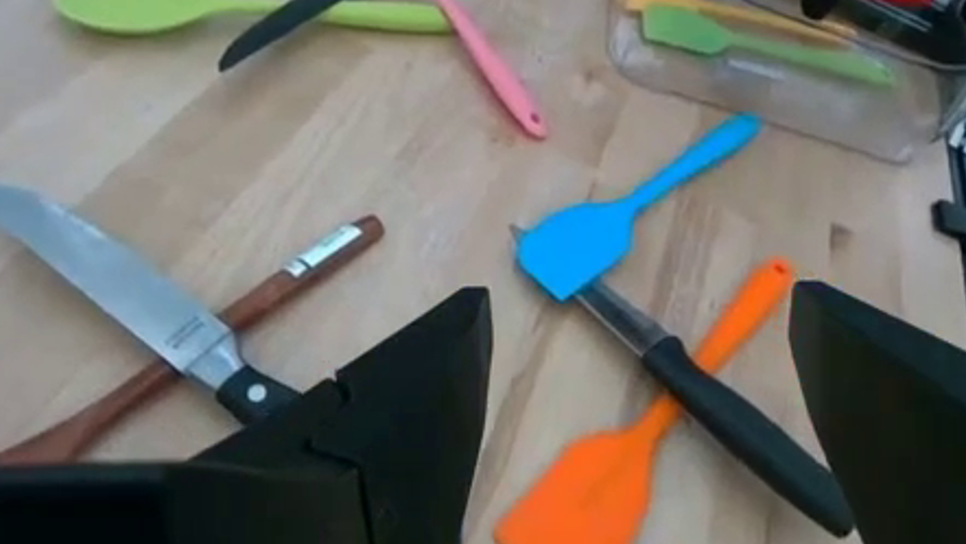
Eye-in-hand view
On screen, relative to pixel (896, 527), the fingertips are higher.
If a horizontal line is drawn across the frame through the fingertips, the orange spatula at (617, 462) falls below it.
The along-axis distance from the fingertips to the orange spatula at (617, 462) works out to 5.0 inches.
